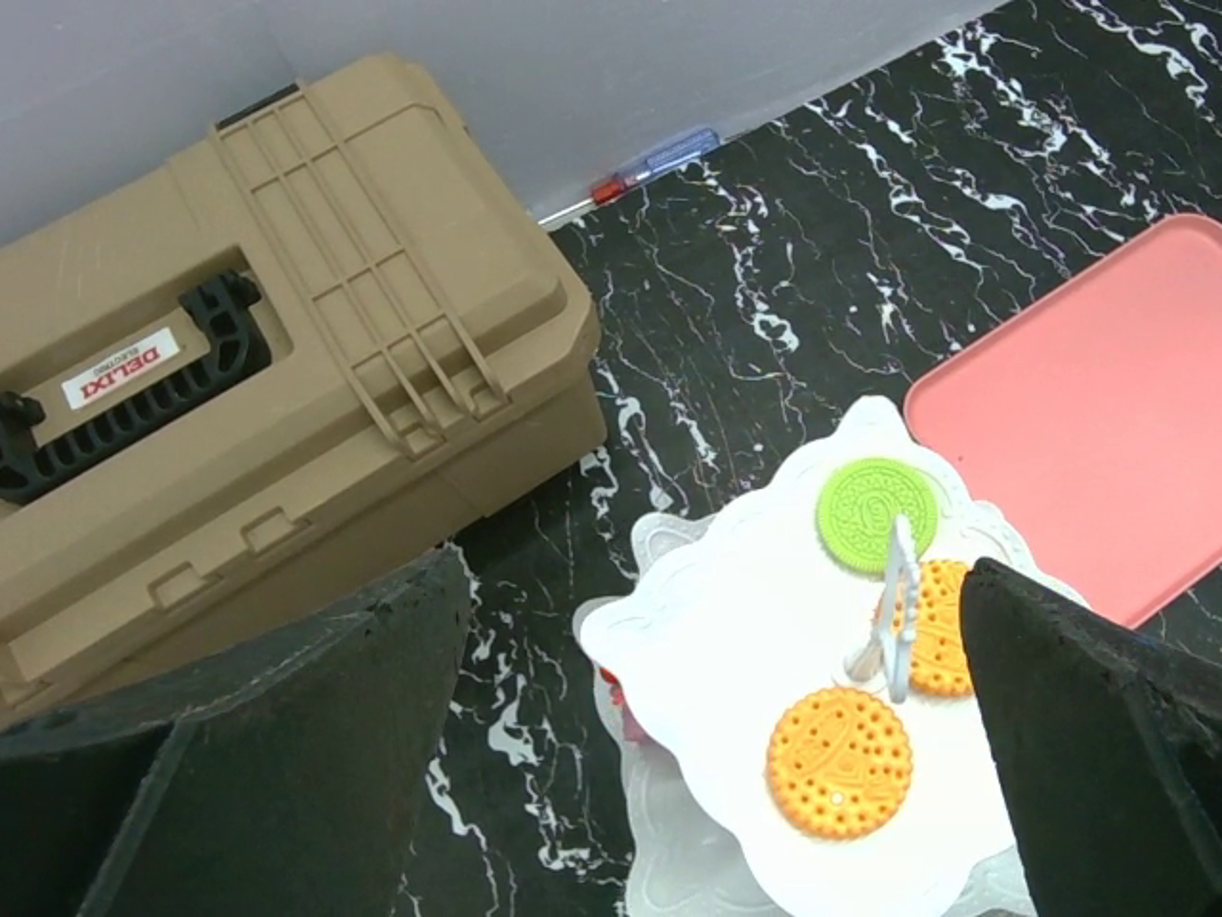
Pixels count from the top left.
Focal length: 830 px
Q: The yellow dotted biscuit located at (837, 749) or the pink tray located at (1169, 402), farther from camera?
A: the pink tray
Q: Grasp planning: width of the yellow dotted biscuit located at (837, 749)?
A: about 1.9 inches
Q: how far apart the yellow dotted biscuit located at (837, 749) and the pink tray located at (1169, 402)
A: about 17.7 inches
